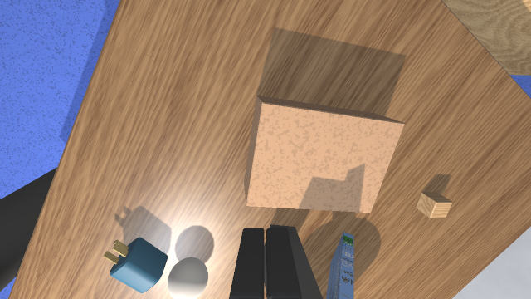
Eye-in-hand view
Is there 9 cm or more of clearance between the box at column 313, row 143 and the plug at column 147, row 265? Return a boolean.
true
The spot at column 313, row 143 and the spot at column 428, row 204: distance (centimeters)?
19 cm
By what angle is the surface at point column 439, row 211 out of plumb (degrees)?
90°
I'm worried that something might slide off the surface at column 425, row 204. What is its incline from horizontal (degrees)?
90°
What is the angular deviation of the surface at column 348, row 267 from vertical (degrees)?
0°
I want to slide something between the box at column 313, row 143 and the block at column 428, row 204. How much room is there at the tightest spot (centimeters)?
10 cm
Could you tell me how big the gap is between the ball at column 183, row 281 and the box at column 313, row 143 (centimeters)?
10 cm
